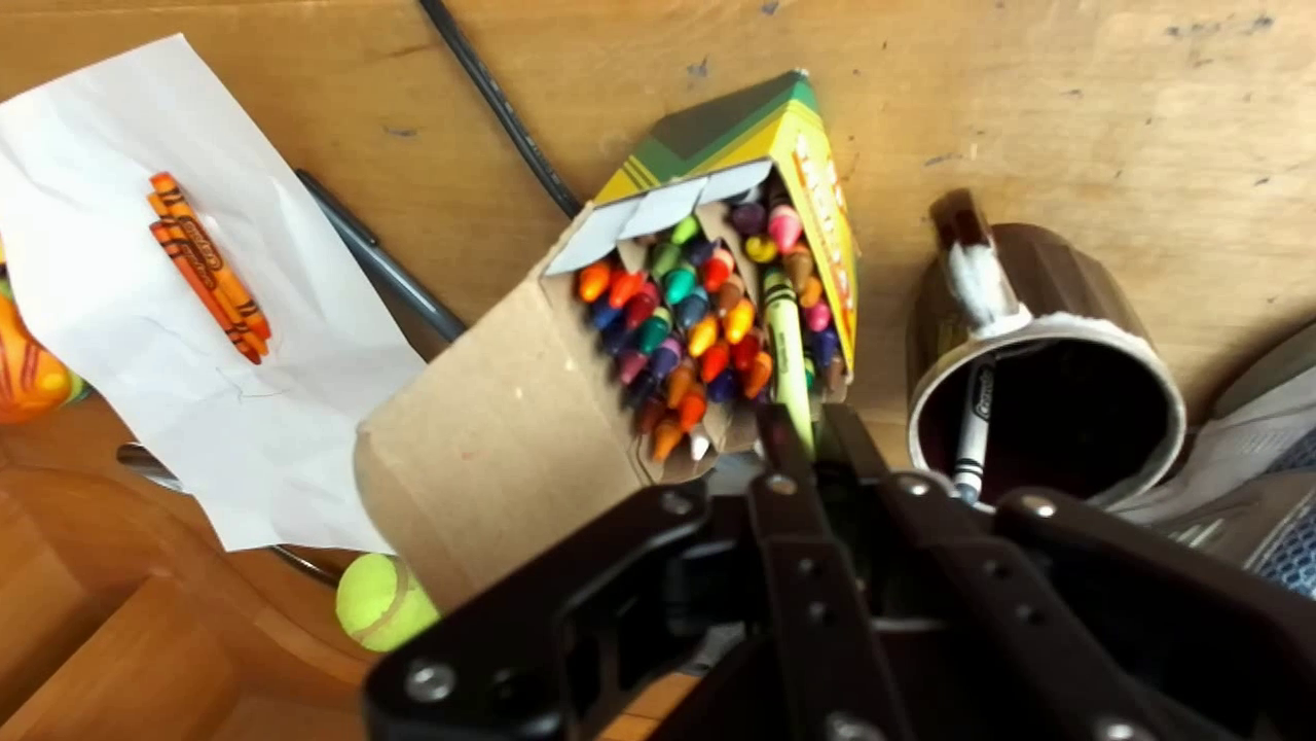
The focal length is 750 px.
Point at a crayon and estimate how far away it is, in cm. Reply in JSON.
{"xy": [176, 248], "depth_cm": 35.8}
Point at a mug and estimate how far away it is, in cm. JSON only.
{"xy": [1021, 305], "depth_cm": 21.0}
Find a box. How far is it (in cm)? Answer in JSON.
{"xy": [500, 449], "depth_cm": 17.7}
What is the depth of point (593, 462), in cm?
20.2
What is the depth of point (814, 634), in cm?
8.5
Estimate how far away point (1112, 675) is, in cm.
7.6
